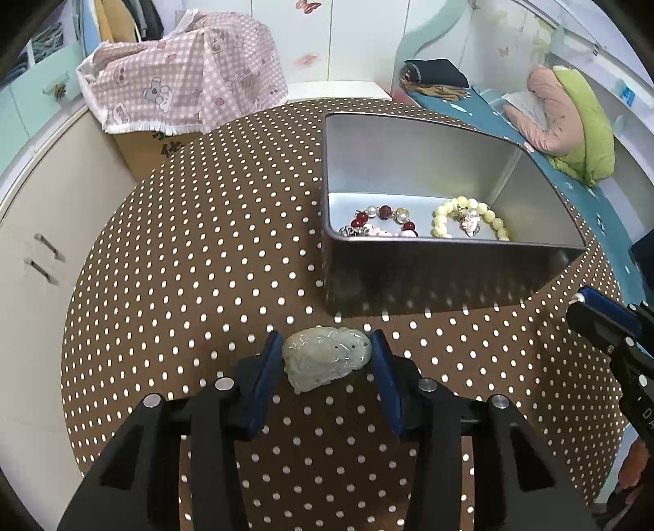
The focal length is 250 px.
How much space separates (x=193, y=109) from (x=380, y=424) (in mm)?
786

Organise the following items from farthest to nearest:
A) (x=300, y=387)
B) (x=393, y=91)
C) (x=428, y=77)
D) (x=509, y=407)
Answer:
1. (x=393, y=91)
2. (x=428, y=77)
3. (x=300, y=387)
4. (x=509, y=407)

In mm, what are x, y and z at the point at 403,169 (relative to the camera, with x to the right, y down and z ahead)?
(52, -72, 159)

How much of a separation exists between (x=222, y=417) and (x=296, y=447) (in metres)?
0.059

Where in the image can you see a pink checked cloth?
[184,74]

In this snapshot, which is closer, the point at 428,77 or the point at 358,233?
the point at 358,233

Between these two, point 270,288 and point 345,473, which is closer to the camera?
point 345,473

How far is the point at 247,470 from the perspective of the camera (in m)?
0.094

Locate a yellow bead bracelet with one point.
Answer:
[469,219]

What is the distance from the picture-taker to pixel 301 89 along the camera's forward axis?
103.0 cm

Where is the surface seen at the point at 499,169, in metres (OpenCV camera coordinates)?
(0.130, -0.079, 0.148)

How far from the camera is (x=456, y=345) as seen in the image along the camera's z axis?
0.420ft

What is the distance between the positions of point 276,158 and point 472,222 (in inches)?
6.80

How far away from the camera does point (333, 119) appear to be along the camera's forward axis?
12.5 cm

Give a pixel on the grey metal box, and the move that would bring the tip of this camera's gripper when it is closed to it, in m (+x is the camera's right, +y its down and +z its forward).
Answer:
(413,270), offset (0.033, -0.036, -0.037)

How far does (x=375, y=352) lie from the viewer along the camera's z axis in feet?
0.343

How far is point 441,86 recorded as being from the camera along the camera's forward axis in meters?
0.926

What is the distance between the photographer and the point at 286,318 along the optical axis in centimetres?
13.6

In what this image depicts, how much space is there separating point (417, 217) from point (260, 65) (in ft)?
3.337

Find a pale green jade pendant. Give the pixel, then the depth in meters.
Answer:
[324, 358], 0.112 meters

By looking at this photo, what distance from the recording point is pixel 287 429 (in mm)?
107
